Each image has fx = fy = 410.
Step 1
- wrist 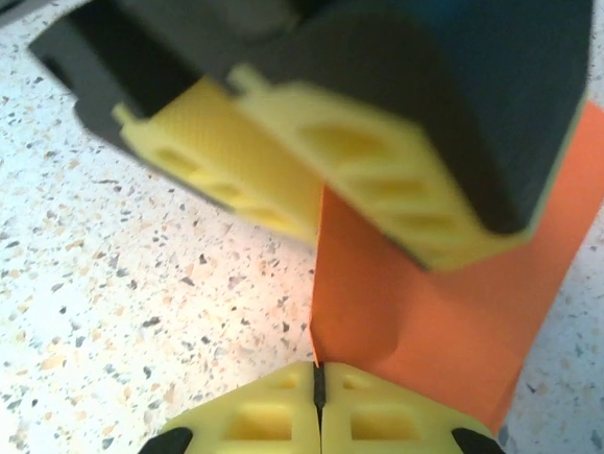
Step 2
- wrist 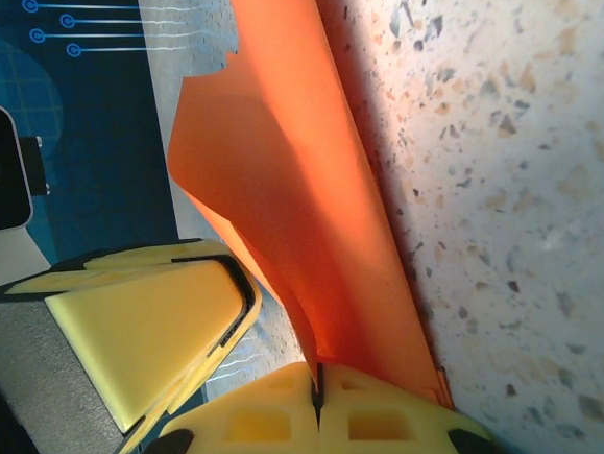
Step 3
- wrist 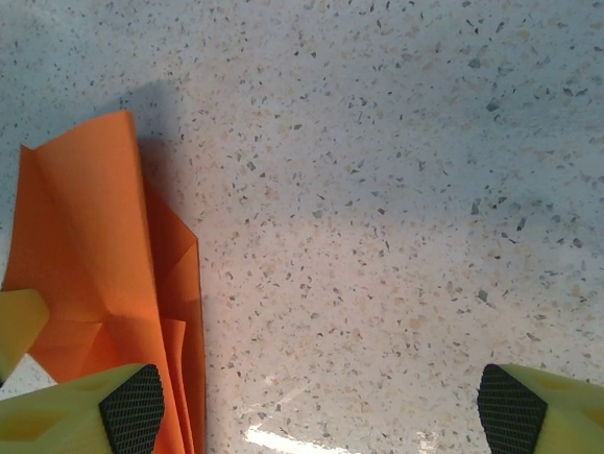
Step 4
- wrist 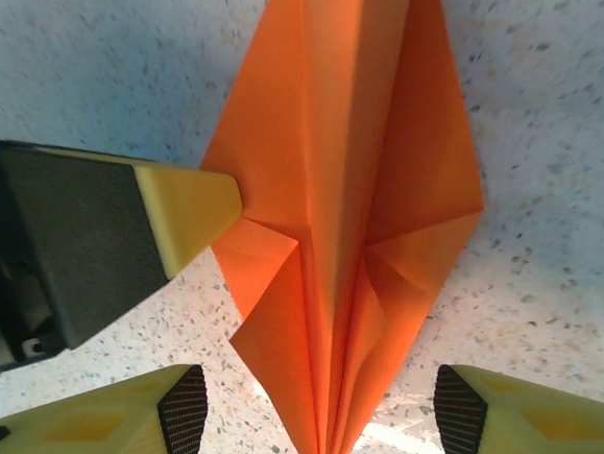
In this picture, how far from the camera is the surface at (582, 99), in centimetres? Roughly 12.4 centimetres.
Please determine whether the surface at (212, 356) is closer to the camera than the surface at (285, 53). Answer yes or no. no
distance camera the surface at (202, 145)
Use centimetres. I'd estimate 19.3 centimetres.
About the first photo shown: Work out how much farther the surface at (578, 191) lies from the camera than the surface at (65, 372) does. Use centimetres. The gap is 3.9 centimetres.
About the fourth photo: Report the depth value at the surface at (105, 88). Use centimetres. The surface at (105, 88) sits about 22.3 centimetres away.
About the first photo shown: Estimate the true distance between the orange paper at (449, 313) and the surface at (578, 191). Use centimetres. 7.2 centimetres or so.
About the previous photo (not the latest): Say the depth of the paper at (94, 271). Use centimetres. It's 19.6 centimetres away.
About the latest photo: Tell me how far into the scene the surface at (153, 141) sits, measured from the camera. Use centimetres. Maybe 20.7 centimetres.
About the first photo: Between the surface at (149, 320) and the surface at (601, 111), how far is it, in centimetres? They're about 18.2 centimetres apart.
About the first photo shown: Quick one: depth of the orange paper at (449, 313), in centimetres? I'd say 11.4 centimetres.
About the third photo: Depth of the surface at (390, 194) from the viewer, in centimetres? Roughly 16.0 centimetres from the viewpoint.
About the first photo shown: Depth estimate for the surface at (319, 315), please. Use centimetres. The depth is 10.1 centimetres.
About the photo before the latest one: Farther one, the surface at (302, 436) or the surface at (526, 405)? Probably the surface at (302, 436).
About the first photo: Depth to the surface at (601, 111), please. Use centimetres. 15.8 centimetres from the camera.
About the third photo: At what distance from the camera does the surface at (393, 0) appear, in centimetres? Approximately 16.0 centimetres.
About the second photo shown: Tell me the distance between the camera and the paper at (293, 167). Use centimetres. Around 9.1 centimetres.
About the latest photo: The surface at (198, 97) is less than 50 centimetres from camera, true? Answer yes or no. yes
